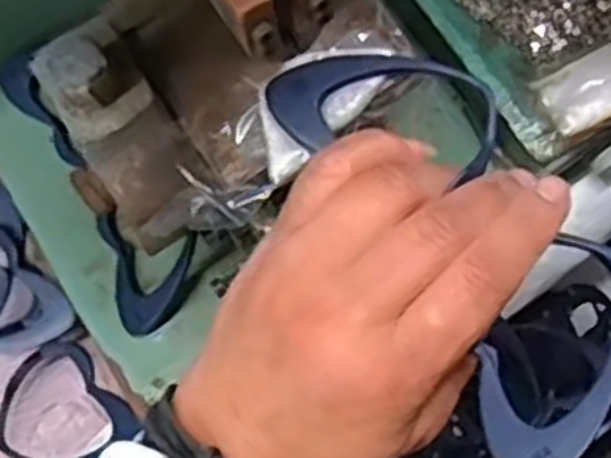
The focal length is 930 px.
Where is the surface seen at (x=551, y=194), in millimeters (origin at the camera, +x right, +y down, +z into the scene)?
(73, -10, 267)

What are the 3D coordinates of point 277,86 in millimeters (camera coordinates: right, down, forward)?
(-9, -47, 304)

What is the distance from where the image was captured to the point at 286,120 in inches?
11.91

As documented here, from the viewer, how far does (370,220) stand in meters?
0.269

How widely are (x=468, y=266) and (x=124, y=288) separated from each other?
0.731 ft

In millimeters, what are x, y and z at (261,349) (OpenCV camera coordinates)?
(-12, 34, 274)

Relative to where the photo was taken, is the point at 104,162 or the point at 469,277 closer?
the point at 469,277

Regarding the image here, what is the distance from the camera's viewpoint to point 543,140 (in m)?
0.416

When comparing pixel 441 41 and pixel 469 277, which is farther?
pixel 441 41

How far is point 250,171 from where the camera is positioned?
0.307 meters

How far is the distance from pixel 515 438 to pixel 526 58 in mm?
242

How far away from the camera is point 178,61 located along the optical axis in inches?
12.80

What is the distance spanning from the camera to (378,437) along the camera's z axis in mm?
268

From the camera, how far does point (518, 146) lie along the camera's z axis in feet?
1.409

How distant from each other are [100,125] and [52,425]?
0.714ft

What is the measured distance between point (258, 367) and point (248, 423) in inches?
0.78

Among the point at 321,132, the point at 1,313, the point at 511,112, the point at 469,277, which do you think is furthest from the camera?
the point at 1,313

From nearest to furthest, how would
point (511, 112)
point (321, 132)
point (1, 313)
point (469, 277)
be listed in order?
point (469, 277) < point (321, 132) < point (511, 112) < point (1, 313)

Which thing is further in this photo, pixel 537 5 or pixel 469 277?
pixel 537 5

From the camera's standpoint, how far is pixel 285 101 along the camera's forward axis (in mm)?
303

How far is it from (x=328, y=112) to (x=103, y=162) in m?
0.075

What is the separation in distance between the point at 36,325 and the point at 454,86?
23.3cm

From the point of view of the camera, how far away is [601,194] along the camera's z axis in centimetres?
47.6
